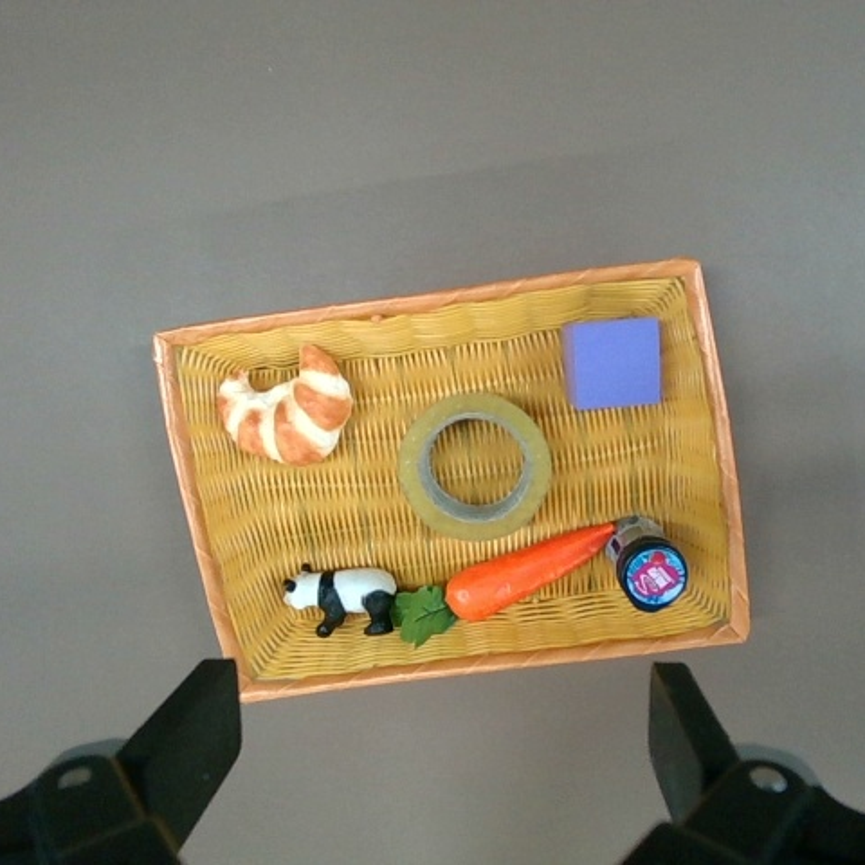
Aligning the TCP with the basket at x=264, y=518 requires a shift to the left.
Looking down the gripper's axis, the fingertips are behind the tape at x=453, y=518 by 14.0 inches.
